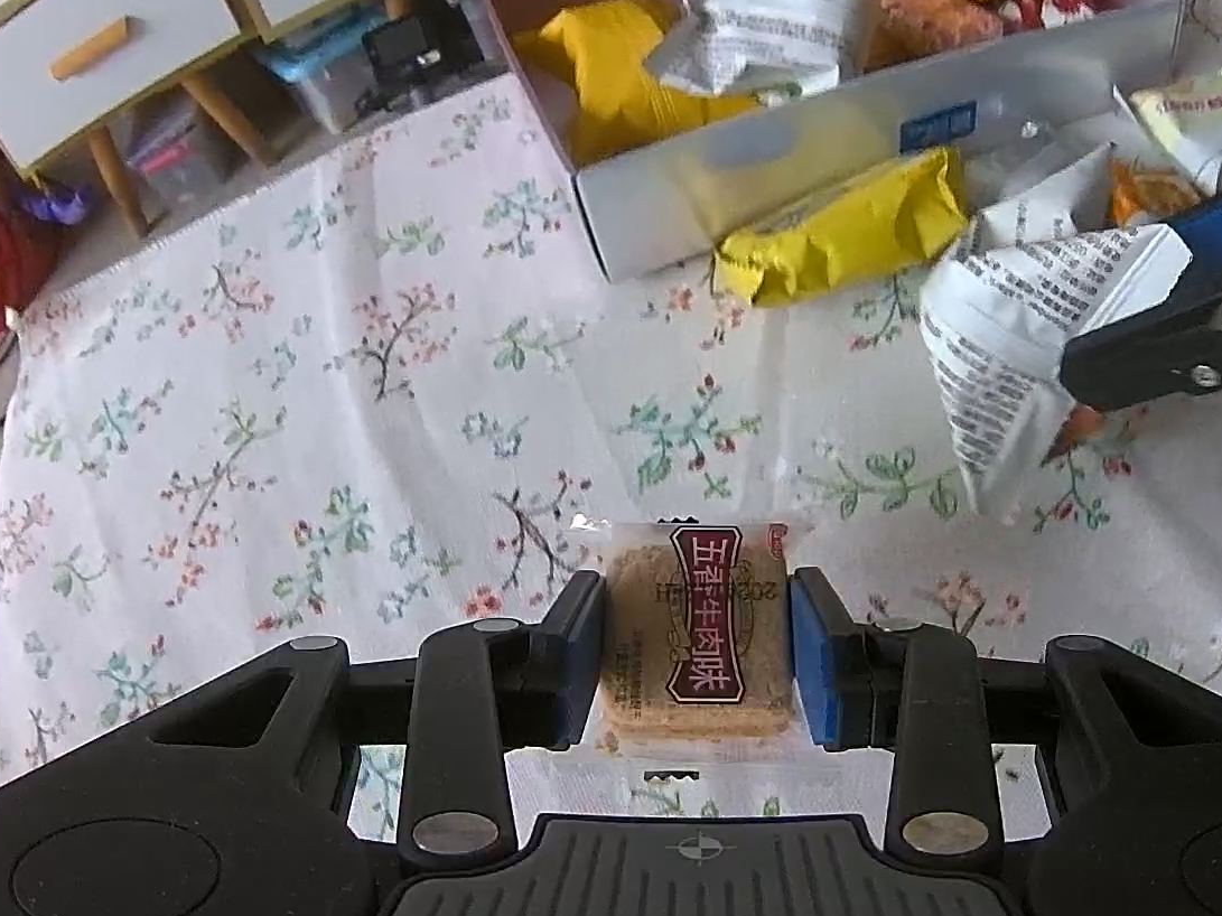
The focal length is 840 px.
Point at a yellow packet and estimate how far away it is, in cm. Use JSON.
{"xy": [891, 218], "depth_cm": 22.9}
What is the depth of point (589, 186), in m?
0.24
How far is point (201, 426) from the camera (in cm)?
28.1
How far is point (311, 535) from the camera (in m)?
0.24
